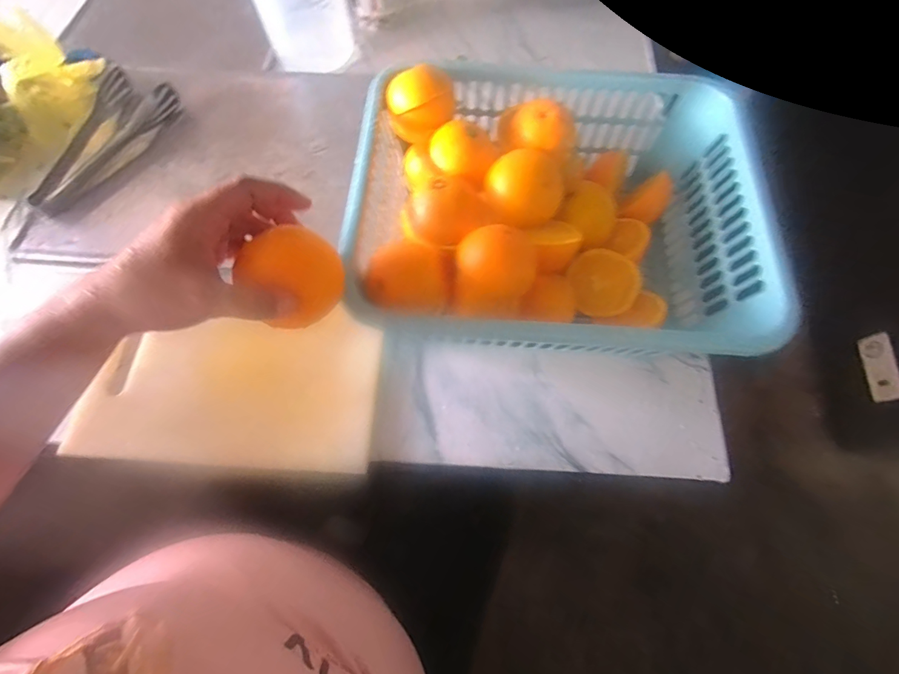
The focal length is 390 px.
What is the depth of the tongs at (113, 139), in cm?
50.9
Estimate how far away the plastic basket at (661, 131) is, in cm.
42.1
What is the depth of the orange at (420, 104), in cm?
41.6
